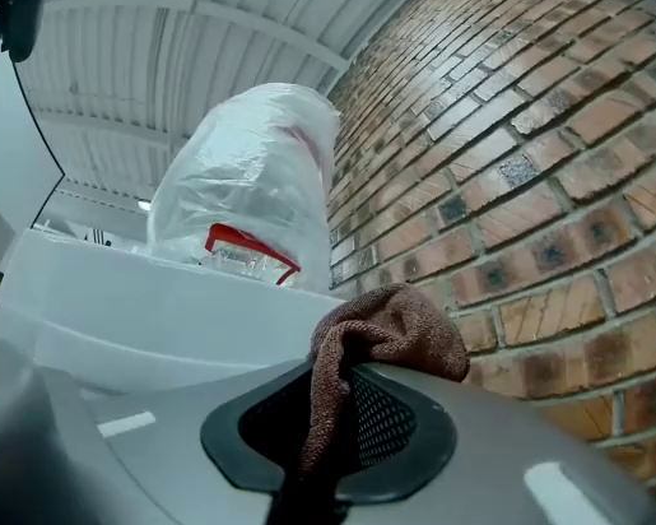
distance from camera to the surface at (380, 156)? -> around 454mm
Out of the cloth near (386, 325) and the surface at (382, 227), which is closer in? -> the cloth near (386, 325)
Along the viewing direction, how far away is the surface at (312, 159)? -> around 250mm
How far is the surface at (178, 324) from the cloth near (386, 325)? -> around 115mm
Is the surface at (420, 247) further back in the scene than the surface at (390, 347)? True or false? -> true
what is distance between the surface at (420, 236) and the surface at (380, 156) -> around 278mm
